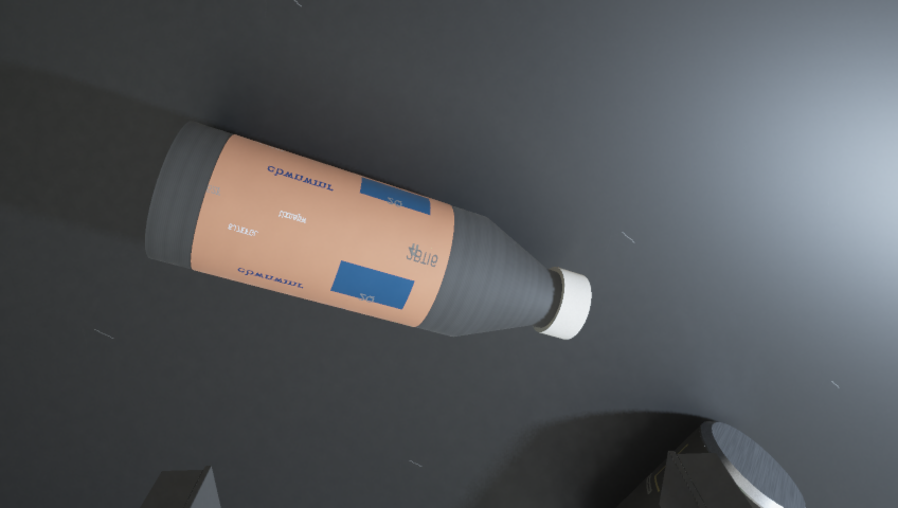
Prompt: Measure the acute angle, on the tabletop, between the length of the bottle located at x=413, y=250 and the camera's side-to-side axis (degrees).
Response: 22

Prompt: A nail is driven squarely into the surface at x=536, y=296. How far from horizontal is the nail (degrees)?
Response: 56

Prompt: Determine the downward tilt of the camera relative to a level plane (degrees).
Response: 60

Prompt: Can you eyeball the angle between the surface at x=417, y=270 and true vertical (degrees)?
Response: 69

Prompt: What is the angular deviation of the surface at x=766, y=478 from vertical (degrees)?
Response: 0

